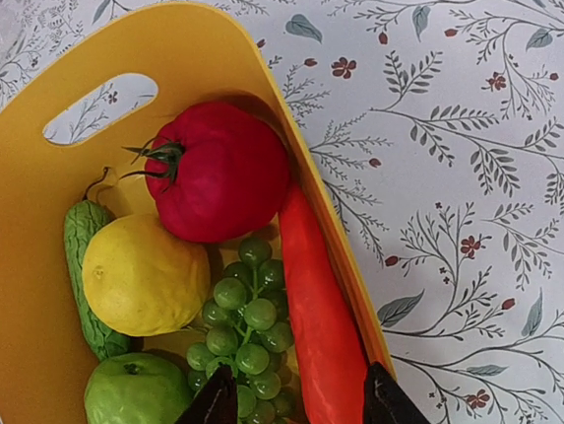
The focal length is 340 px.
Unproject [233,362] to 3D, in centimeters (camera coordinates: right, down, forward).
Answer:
(-2.7, 8.4, 17.4)

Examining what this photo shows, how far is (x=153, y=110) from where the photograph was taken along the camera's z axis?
0.183m

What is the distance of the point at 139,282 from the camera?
155mm

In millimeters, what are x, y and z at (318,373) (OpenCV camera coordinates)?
(18, 84, 160)

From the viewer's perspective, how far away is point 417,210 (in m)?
0.193

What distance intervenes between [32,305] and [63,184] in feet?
0.280

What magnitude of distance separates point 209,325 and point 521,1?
32.5 centimetres

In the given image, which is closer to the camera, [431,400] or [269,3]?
[431,400]

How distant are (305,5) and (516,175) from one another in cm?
19.2

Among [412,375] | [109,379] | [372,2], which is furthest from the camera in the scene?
[372,2]

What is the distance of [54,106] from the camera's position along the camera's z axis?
0.148 meters

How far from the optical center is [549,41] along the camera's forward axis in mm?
172

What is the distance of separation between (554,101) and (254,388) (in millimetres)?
271

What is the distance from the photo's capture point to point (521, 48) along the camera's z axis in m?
0.178

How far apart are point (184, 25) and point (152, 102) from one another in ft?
0.217

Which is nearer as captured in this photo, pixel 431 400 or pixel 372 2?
pixel 431 400

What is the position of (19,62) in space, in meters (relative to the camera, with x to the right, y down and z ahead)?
(-0.341, -0.189, 0.310)

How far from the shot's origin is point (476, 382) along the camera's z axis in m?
0.175

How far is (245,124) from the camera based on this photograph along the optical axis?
6.02 inches

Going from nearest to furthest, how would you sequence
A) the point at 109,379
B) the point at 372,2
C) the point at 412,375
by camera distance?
the point at 109,379 → the point at 412,375 → the point at 372,2

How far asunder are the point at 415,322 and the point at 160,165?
6.80 inches

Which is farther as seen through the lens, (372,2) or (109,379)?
(372,2)

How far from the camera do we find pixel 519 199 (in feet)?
0.579
